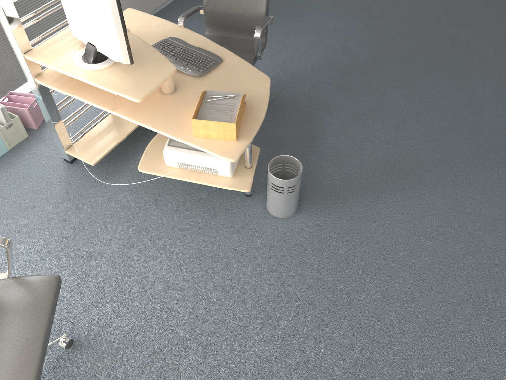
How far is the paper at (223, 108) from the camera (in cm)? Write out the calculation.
Endpoints: (196, 118), (243, 94)
Physical size ~ 28.0 cm
Size in the image = sqrt((243 - 196)**2 + (118 - 94)**2) = 53 px
Focal length ~ 440 px
Distance from the camera = focal length * physical size / size in the image = 440 * 28.0 / 53 = 232.5 cm
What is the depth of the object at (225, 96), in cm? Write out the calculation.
Endpoints: (208, 97), (238, 95)
Physical size ~ 15.9 cm
Size in the image = sqrt((238 - 208)**2 + (97 - 95)**2) = 30 px
Distance from the camera = focal length * physical size / size in the image = 440 * 15.9 / 30 = 233.2 cm
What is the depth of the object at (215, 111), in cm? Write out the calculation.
Endpoints: (196, 108), (244, 108)
Physical size ~ 25.1 cm
Size in the image = 244 - 196 = 48 px
Distance from the camera = focal length * physical size / size in the image = 440 * 25.1 / 48 = 230.1 cm
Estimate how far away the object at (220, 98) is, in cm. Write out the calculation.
Endpoints: (204, 100), (237, 95)
Physical size ~ 17.5 cm
Size in the image = sqrt((237 - 204)**2 + (100 - 95)**2) = 33 px
Distance from the camera = focal length * physical size / size in the image = 440 * 17.5 / 33 = 233.3 cm
